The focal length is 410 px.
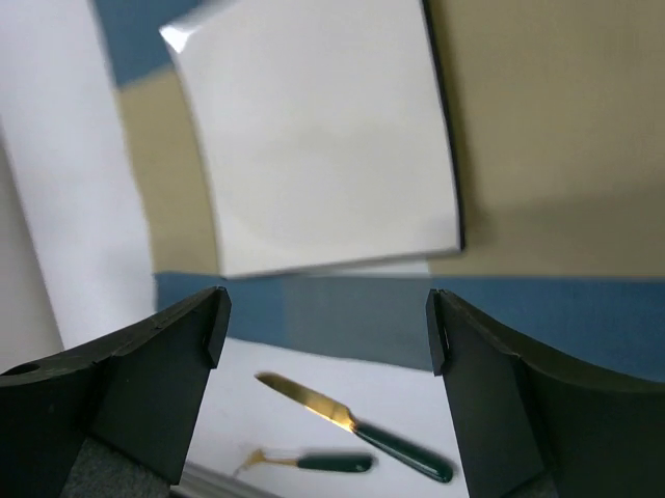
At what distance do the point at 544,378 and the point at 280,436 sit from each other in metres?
0.38

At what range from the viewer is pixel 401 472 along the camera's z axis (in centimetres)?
32.1

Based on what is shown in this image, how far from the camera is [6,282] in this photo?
62.4cm

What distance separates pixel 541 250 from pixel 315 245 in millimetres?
155

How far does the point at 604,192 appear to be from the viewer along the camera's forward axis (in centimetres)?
20.2

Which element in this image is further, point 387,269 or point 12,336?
point 12,336

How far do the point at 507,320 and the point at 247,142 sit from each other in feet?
0.75

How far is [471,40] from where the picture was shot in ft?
0.72

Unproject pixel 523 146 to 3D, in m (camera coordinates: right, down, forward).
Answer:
(0.098, -0.053, 0.218)

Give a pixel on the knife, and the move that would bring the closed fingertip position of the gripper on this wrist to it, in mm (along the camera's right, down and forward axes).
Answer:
(352, 425), offset (15, 130, 187)

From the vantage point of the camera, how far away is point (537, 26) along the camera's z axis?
0.663 ft

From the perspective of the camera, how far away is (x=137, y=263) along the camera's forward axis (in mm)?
471

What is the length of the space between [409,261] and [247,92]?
0.590ft

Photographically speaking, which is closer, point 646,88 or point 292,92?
point 646,88

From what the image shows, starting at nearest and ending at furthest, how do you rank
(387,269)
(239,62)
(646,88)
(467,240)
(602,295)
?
1. (646,88)
2. (602,295)
3. (467,240)
4. (387,269)
5. (239,62)

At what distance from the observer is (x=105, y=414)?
0.260 feet

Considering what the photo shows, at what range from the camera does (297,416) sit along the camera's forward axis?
1.228ft

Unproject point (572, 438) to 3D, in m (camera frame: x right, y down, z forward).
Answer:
(0.035, 0.029, 0.061)
